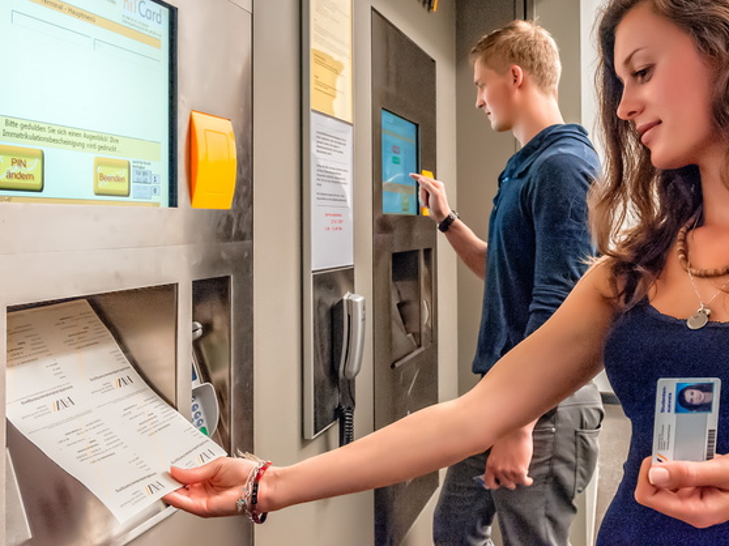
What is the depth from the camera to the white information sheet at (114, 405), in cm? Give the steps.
Edges: (7, 314), (170, 493)
True span parallel to the image plane ≈ 29.7 cm
Span in pixels = √((170 − 7)² + (493 − 314)²) = 242 px
Focal length ≈ 710 px
Distance = focal length × true span ÷ span in pixels = 710 × 29.7 ÷ 242 = 87.1 cm
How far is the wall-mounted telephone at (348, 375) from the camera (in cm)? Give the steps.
Edges: (349, 292), (349, 443)
True span parallel to the image plane ≈ 34.5 cm
Span in pixels = 443 − 292 = 151 px
Distance = focal length × true span ÷ span in pixels = 710 × 34.5 ÷ 151 = 162.2 cm
